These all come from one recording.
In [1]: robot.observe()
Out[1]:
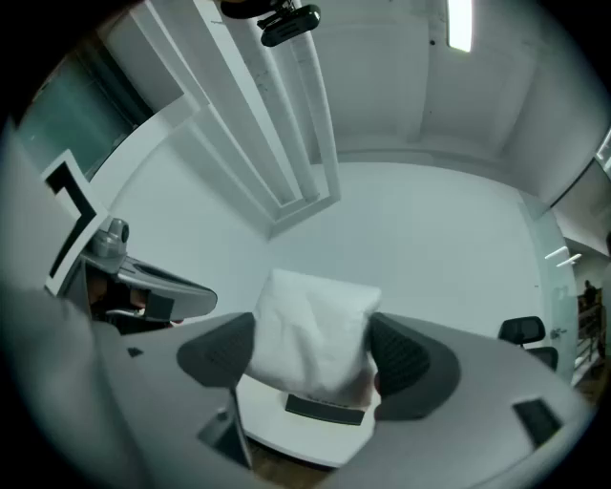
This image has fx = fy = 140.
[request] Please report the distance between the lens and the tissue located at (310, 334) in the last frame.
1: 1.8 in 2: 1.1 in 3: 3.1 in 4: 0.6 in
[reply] 3
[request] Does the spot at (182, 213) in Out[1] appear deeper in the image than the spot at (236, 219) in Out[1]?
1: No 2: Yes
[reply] 1
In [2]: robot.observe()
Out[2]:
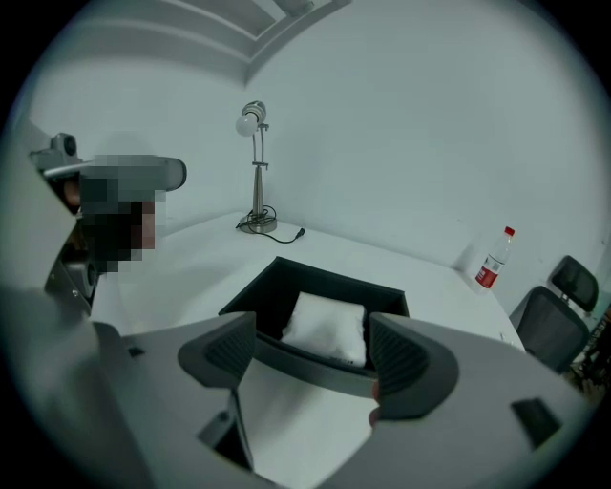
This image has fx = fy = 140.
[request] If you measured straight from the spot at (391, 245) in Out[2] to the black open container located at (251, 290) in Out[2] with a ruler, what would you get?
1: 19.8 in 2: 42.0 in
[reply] 1
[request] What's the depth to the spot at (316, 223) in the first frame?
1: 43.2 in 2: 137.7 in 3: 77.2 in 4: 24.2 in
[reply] 1
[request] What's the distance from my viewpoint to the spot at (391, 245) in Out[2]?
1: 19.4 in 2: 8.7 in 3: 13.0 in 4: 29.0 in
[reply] 1
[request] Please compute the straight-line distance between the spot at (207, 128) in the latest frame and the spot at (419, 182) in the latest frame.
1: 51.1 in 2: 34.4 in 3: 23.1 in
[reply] 2
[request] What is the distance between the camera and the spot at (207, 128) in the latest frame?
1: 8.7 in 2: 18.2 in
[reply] 2
